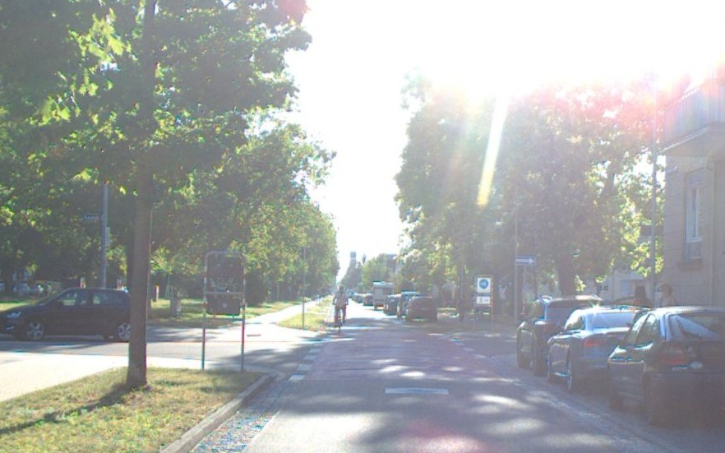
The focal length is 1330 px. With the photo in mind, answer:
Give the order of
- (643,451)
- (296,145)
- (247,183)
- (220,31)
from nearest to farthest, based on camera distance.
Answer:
(643,451) < (220,31) < (247,183) < (296,145)

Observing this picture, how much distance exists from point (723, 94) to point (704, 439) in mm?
13773

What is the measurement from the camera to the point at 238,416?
16.6 meters

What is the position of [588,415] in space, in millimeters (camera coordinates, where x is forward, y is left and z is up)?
(17558, -3038, -2413)

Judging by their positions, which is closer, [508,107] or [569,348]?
[569,348]

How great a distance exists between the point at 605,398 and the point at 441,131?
3706cm

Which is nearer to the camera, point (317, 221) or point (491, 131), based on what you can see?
point (491, 131)

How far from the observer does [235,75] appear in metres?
17.2

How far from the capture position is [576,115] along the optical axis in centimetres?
5563

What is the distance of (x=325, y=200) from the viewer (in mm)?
72139

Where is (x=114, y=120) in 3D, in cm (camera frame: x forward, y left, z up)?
(1939, 350, 143)

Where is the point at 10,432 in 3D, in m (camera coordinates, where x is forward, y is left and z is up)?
(13.54, 3.49, -1.96)

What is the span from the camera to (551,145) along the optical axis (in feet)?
182

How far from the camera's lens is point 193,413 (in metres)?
15.9

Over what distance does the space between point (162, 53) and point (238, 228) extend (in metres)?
50.6

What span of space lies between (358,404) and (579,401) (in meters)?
3.61

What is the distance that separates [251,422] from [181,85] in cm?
491

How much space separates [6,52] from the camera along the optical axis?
754 centimetres

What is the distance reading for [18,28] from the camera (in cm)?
706

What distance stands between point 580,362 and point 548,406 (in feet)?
9.19

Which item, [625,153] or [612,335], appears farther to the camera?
[625,153]

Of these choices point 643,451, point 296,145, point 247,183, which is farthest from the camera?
point 296,145

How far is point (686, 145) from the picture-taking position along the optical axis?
93.2ft
